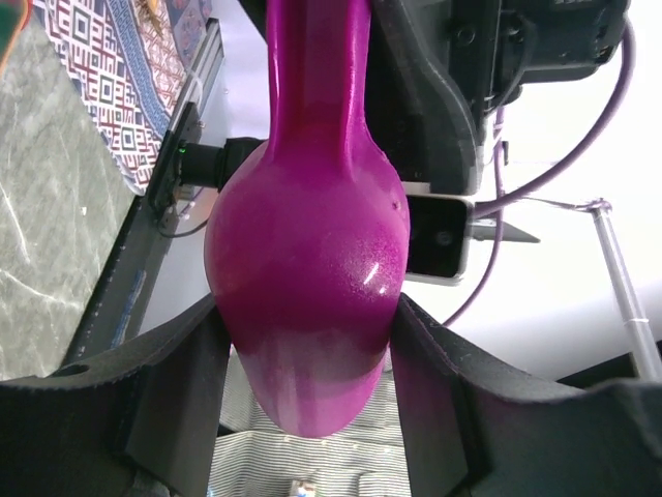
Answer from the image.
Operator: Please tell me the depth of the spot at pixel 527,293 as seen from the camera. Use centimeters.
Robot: It's roughly 129.8 cm from the lens.
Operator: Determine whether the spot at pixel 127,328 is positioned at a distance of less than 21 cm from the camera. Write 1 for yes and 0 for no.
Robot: 0
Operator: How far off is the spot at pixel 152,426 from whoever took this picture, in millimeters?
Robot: 76 mm, roughly.
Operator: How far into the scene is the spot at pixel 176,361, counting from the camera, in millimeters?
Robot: It's 87 mm away.
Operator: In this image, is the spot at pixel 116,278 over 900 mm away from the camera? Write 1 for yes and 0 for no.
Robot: 0
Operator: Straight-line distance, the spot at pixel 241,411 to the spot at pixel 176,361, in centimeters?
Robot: I'd say 92.4 cm.
